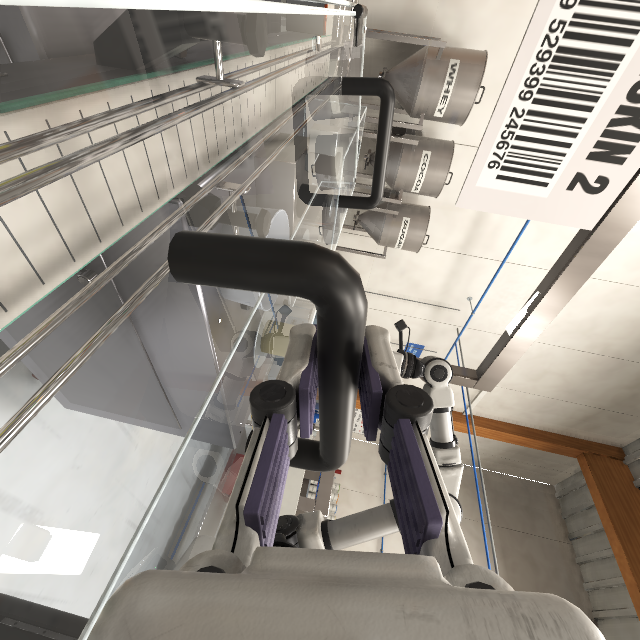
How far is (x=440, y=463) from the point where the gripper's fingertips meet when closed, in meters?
0.710

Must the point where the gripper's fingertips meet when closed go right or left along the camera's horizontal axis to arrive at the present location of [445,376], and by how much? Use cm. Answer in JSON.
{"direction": "right", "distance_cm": 27.6}

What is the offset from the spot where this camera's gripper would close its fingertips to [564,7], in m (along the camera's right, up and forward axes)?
(0.447, 0.601, 0.454)

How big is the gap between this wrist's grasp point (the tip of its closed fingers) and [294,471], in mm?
3284

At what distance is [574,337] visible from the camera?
14.400 feet

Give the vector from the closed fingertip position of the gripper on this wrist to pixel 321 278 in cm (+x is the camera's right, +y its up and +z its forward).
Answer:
(-0.8, 3.2, -4.1)

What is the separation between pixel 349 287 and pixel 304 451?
0.132 metres

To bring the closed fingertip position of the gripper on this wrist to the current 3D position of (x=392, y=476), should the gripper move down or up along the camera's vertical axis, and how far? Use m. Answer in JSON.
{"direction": "down", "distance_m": 0.028}

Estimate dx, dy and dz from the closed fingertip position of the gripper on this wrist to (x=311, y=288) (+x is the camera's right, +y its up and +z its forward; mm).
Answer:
(-11, 29, -39)

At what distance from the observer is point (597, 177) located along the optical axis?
2.492ft

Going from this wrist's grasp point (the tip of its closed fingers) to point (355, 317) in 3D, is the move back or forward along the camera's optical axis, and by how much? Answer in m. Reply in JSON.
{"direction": "back", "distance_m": 0.032}

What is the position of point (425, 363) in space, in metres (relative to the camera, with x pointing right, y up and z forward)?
(0.244, -0.101, 0.731)

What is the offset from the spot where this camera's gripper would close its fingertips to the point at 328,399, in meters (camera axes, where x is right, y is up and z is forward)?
(-0.004, -0.015, 0.002)

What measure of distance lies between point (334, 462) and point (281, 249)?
0.133 meters

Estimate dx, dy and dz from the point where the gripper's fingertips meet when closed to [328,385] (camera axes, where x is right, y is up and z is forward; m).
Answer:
(-0.005, -0.007, -0.006)

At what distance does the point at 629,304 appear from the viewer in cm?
389.7

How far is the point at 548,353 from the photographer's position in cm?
467.3

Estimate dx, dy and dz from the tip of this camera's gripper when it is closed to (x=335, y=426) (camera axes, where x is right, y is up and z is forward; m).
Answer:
(-0.001, -0.031, 0.015)

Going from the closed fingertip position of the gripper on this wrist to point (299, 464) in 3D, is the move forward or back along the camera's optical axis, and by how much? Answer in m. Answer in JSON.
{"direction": "forward", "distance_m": 0.057}
